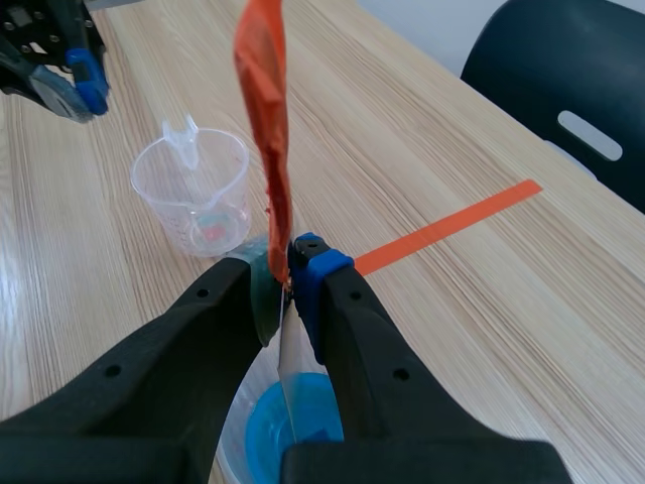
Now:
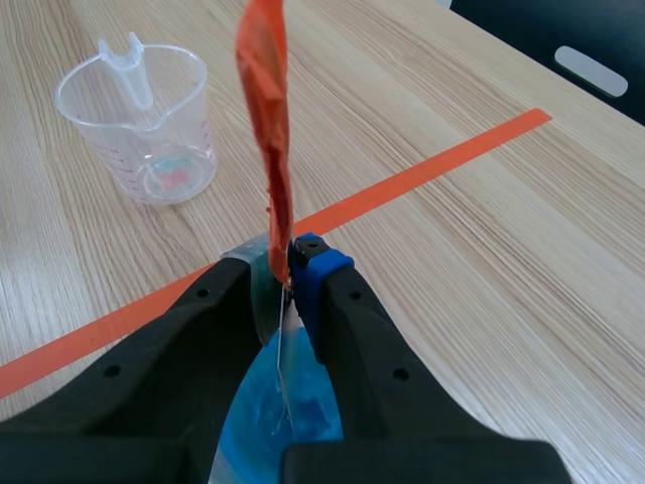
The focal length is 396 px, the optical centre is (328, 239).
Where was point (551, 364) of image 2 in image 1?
[521, 414]
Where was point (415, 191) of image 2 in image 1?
[417, 253]
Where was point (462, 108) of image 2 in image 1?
[463, 177]
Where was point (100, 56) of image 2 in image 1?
[164, 138]
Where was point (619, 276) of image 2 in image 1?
[587, 340]
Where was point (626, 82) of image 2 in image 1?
[621, 148]
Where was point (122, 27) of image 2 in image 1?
[173, 89]
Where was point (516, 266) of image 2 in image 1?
[498, 326]
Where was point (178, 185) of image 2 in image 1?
[219, 242]
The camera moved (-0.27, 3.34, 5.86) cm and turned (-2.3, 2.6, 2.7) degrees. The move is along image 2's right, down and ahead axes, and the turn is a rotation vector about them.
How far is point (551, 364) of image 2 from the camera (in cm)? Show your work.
Same point in image 1: (521, 414)
Lens distortion: small
With the camera's turn undone = (521, 414) rotated by (2.3, -2.6, -2.7) degrees = (504, 383)
Shift in x = 504 - 551 = -47 px
Pixels from centre = 504 - 328 = 176 px
Depth = (focal length * move right - pixels from centre * move ahead) / shift = (396 * (-0.27) - 176 * 5.86) / (-47) = (-106.92 - 1031.36) / (-47) = -1138.28 / (-47) = 24.2 cm
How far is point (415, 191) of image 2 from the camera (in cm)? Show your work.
Same point in image 1: (417, 253)
Lens distortion: small
With the camera's turn undone = (417, 253) rotated by (2.3, -2.6, -2.7) degrees = (398, 233)
Shift in y = 233 - 191 = 42 px
Pixels from centre = 233 - 239 = -6 px
Depth = (focal length * move down - pixels from centre * move ahead) / shift = (396 * 3.34 - (-6) * 5.86) / 42 = (1322.64 - (-35.16)) / 42 = 1357.8 / 42 = 32.3 cm
